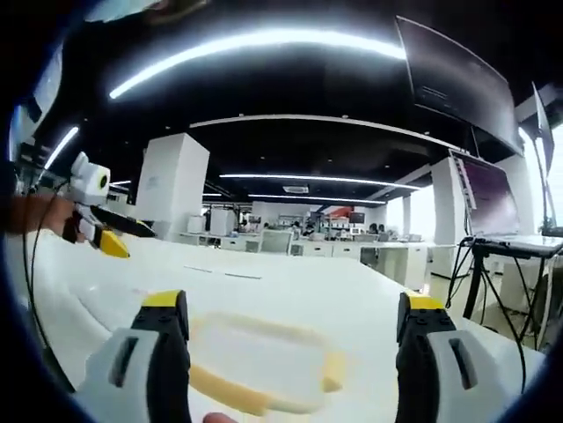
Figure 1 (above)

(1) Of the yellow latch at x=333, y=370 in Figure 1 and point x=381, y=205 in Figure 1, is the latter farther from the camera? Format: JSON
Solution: {"value": true}
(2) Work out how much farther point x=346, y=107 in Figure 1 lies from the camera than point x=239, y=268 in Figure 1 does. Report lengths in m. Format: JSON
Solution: {"value_m": 1.70}
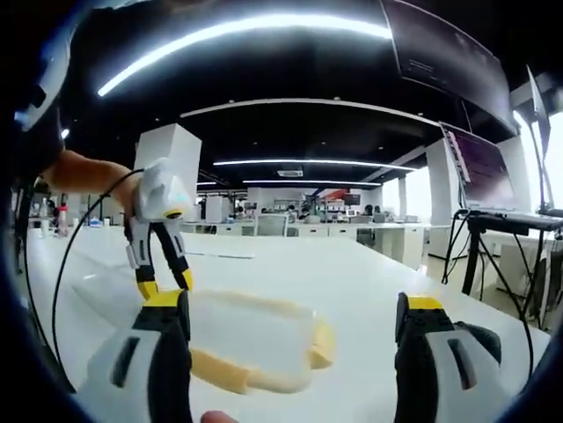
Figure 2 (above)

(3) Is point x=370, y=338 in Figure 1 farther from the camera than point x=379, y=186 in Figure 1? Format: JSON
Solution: {"value": false}
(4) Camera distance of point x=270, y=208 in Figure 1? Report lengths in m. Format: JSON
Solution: {"value_m": 5.31}
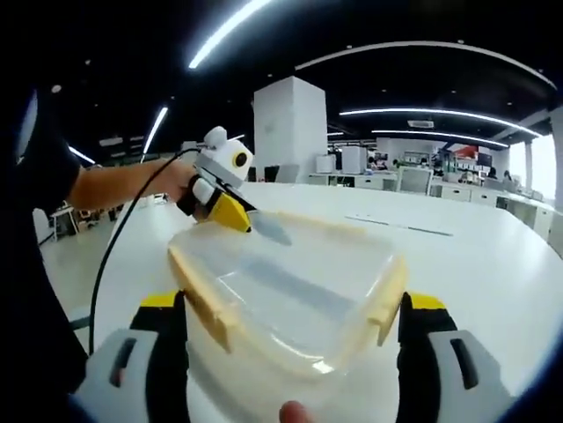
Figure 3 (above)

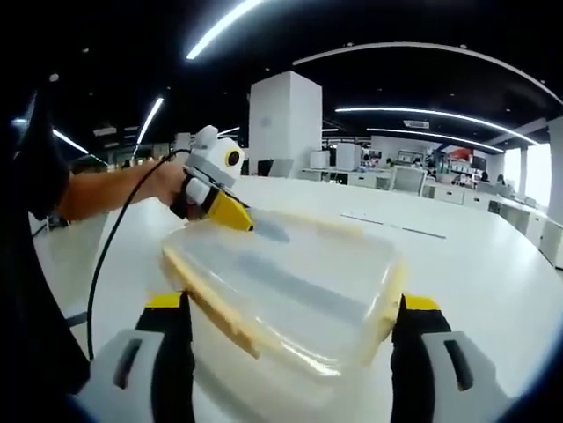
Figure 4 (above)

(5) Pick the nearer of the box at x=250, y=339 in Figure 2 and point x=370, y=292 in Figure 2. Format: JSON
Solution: {"value": "box at x=250, y=339 in Figure 2"}
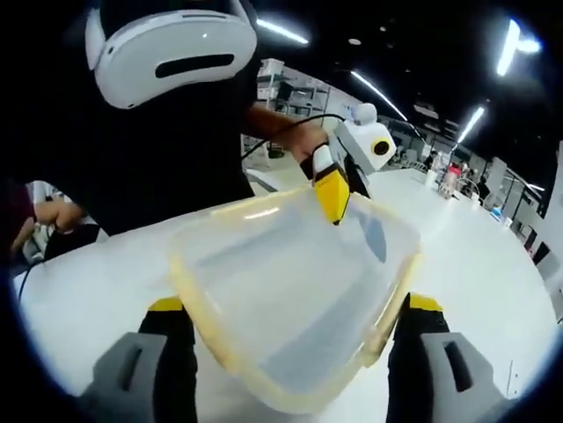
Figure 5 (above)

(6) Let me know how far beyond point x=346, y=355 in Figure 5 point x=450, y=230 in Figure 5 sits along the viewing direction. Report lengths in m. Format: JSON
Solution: {"value_m": 0.27}
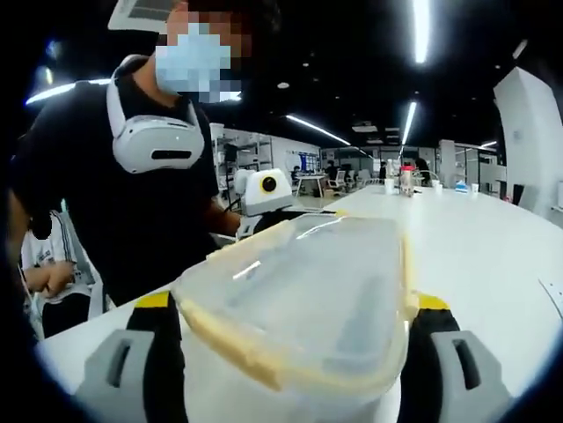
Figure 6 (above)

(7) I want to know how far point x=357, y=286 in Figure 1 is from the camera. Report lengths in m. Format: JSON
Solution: {"value_m": 0.51}
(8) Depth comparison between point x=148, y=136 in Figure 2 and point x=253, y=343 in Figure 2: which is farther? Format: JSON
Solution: {"value": "point x=148, y=136 in Figure 2"}
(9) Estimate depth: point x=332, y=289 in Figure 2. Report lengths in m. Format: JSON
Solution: {"value_m": 0.32}
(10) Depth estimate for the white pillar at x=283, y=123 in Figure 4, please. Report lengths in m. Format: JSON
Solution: {"value_m": 2.94}
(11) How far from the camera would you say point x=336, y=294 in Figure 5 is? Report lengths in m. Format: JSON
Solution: {"value_m": 0.18}
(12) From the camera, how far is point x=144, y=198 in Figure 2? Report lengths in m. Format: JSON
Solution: {"value_m": 0.17}
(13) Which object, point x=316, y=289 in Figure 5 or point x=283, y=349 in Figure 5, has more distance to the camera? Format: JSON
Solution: {"value": "point x=316, y=289 in Figure 5"}
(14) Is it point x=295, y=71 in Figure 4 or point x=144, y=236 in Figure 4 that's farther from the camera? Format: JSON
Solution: {"value": "point x=295, y=71 in Figure 4"}
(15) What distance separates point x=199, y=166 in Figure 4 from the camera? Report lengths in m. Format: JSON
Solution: {"value_m": 0.22}
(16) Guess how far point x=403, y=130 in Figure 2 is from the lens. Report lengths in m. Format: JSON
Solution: {"value_m": 3.11}
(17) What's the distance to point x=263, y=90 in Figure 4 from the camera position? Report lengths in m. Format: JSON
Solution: {"value_m": 3.05}
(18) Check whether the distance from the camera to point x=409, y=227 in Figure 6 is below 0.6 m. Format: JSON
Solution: {"value": true}
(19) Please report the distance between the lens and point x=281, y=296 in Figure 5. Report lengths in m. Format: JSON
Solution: {"value_m": 0.17}
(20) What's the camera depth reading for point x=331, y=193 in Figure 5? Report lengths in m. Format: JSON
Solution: {"value_m": 0.16}
